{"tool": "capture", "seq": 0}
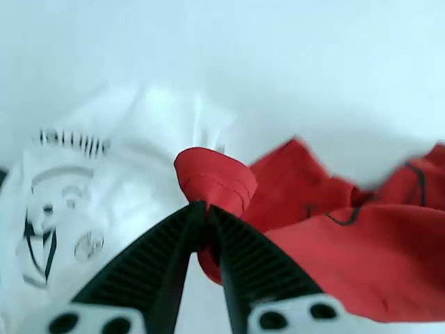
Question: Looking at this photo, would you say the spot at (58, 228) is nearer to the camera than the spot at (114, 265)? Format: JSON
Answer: {"result": false}

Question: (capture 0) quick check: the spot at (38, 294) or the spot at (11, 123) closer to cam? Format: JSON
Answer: {"result": "spot at (38, 294)"}

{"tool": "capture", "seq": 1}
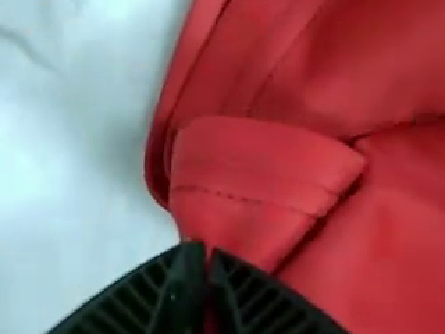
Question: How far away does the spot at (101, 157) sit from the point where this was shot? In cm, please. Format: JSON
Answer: {"result_cm": 17.1}

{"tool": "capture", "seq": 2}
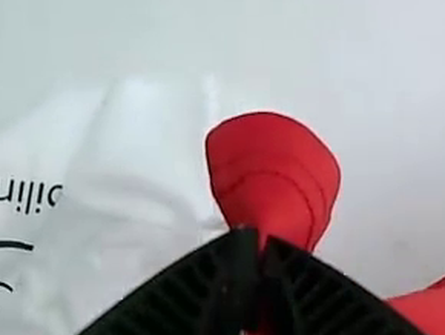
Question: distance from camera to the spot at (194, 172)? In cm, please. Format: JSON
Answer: {"result_cm": 38.6}

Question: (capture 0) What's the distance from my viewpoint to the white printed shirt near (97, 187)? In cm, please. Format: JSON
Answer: {"result_cm": 31.8}

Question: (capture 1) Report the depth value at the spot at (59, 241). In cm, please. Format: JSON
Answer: {"result_cm": 18.2}

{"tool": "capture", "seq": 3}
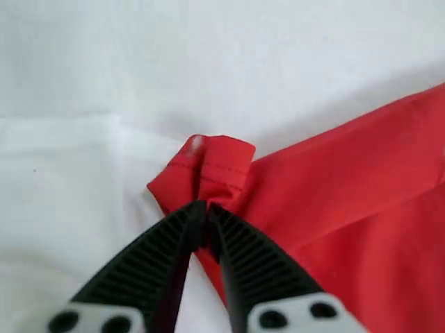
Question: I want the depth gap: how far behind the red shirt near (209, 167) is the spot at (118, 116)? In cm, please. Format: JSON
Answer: {"result_cm": 2.4}

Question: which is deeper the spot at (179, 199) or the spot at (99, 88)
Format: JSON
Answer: {"result": "spot at (99, 88)"}

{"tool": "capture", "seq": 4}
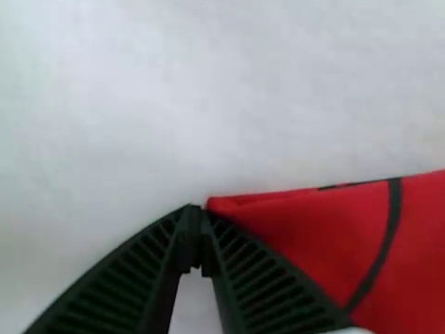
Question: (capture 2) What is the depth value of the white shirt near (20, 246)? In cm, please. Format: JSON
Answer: {"result_cm": 40.9}

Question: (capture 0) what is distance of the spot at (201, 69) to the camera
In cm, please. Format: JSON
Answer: {"result_cm": 35.7}

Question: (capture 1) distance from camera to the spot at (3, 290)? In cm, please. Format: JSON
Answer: {"result_cm": 18.9}

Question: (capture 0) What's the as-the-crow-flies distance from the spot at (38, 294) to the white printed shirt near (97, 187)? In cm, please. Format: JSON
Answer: {"result_cm": 10.7}

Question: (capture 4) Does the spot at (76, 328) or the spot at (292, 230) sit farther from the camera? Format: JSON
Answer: {"result": "spot at (292, 230)"}

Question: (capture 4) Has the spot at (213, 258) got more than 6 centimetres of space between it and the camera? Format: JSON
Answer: {"result": true}

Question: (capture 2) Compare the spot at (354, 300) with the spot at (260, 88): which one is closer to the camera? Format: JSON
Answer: {"result": "spot at (354, 300)"}

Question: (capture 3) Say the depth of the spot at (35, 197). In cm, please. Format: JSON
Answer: {"result_cm": 15.7}

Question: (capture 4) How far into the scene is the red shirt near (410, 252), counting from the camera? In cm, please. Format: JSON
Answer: {"result_cm": 15.1}

